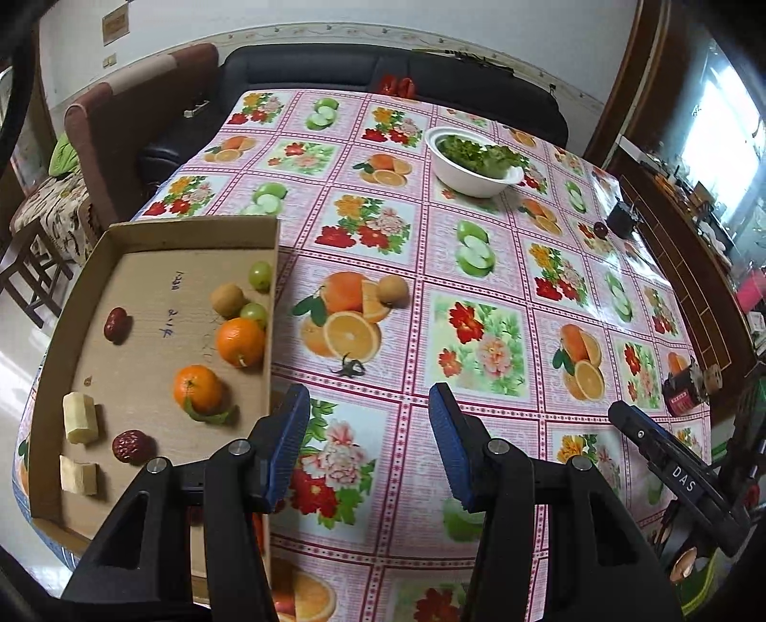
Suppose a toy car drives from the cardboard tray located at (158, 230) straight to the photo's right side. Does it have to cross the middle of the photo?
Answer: yes
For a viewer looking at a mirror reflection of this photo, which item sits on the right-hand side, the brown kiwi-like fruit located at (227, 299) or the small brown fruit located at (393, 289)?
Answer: the brown kiwi-like fruit
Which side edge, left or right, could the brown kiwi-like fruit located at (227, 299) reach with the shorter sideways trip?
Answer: left
